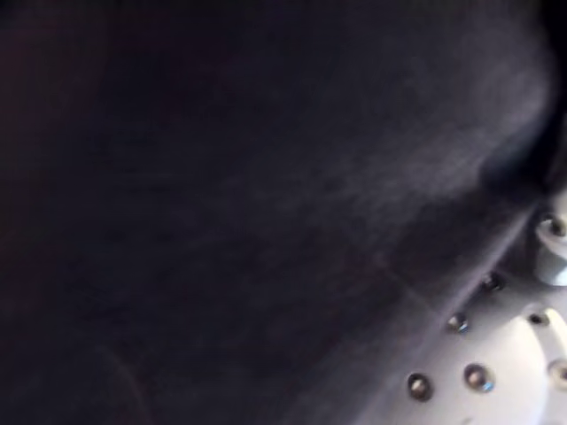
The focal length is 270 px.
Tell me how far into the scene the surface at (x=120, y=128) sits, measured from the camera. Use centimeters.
It's about 6.7 centimeters away.
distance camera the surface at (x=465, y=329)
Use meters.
Estimated at 0.116 meters.
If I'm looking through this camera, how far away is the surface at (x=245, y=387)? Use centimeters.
About 10.5 centimeters.
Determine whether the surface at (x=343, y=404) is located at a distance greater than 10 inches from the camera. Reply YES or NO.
NO.
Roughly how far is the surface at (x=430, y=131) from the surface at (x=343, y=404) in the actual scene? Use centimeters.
Around 13.2 centimeters.
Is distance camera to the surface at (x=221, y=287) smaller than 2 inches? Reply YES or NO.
NO.
